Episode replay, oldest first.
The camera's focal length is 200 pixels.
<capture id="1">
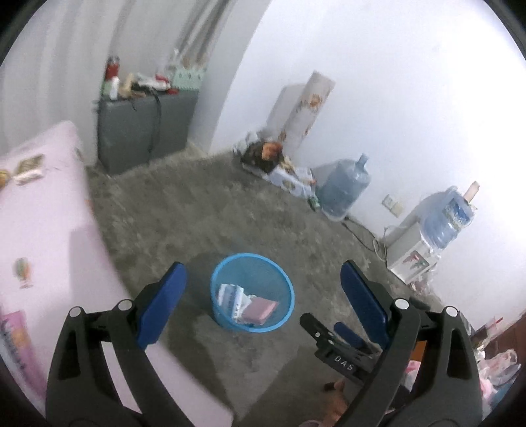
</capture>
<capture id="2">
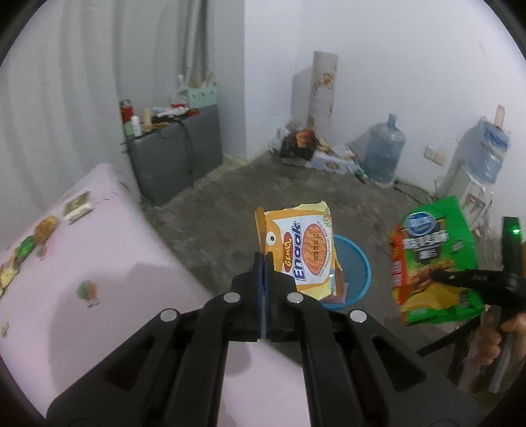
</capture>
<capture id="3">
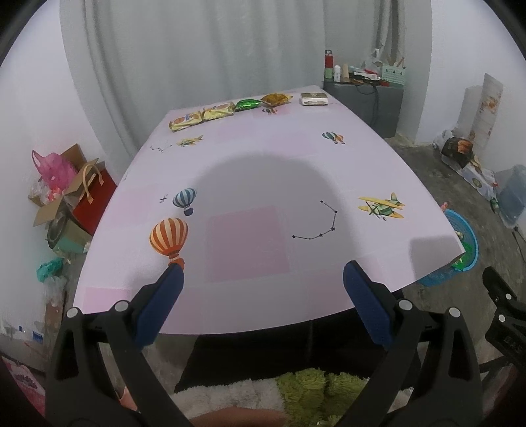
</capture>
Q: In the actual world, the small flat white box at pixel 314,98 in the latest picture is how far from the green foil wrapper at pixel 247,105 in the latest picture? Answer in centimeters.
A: ~18.4 centimetres
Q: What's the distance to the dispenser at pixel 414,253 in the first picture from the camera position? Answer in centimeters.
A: ~109.2 centimetres
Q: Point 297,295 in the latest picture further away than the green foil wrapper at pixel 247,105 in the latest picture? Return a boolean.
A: false
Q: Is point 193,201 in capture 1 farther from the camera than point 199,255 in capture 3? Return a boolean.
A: true
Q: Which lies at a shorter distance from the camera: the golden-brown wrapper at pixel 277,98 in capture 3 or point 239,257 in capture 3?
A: point 239,257 in capture 3
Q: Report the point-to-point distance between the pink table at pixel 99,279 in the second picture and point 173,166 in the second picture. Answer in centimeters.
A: ~89.0 centimetres
